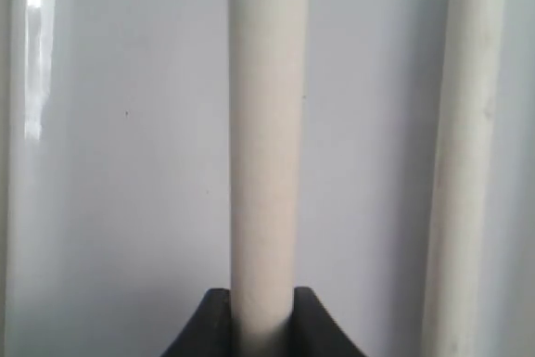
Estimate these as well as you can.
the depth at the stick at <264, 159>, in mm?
About 84 mm.
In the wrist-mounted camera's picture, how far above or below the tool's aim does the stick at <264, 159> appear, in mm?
A correction of 50 mm up.
